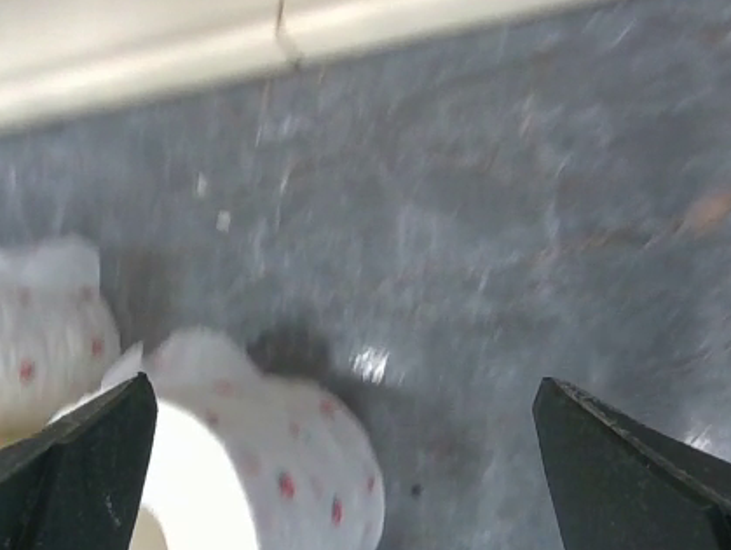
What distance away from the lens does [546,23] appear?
1.024 ft

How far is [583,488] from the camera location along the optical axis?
120 mm

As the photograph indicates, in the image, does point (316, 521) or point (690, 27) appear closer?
point (316, 521)

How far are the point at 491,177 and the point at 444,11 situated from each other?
78 mm

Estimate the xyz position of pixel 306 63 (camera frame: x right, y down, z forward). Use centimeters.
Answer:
(-3.1, -10.8, 35.4)

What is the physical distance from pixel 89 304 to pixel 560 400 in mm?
306

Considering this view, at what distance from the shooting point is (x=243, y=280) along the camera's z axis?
1.167 feet

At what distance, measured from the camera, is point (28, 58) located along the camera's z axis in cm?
39.4

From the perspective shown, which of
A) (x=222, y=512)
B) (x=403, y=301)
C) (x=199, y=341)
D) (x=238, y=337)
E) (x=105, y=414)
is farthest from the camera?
(x=238, y=337)

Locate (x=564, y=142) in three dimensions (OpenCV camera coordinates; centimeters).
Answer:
(8.7, -5.8, 30.4)

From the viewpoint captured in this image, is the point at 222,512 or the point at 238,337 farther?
the point at 238,337

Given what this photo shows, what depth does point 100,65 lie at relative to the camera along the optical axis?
0.374m

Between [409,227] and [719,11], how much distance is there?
6.21 inches

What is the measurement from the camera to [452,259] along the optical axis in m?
0.316

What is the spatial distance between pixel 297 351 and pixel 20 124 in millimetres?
234

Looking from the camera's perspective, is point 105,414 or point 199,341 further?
point 199,341

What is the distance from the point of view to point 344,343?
0.331 metres

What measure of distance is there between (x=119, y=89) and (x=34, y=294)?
0.126 meters

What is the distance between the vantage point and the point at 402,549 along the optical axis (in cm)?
31.0

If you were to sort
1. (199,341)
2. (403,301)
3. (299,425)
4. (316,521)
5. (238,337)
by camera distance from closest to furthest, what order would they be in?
(316,521), (299,425), (199,341), (403,301), (238,337)

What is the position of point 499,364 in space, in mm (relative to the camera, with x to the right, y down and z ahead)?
(60, 40, 303)

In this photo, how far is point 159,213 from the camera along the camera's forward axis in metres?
0.380

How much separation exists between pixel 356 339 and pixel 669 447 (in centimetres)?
23.2
